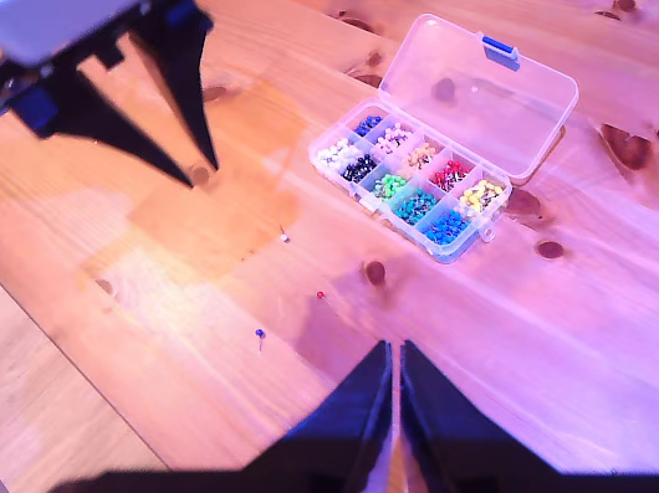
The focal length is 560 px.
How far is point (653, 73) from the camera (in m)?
0.377
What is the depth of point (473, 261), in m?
0.327
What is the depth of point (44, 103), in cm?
22.2
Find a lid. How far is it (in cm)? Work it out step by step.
Location: (468, 85)
Opposite edges: (398, 51), (558, 137)
Size in the image = sqrt((558 - 398)^2 + (137 - 51)^2) = 182 px
Real size: about 12.4 cm
Distance = focal length * real size / size in the image = 560 * 12.4 / 182 = 38.2 cm
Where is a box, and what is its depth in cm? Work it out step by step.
Location: (486, 107)
Opposite edges: (383, 217), (508, 46)
Size in the image = sqrt((508 - 383)^2 + (217 - 46)^2) = 212 px
Real size: about 13.3 cm
Distance = focal length * real size / size in the image = 560 * 13.3 / 212 = 35.1 cm
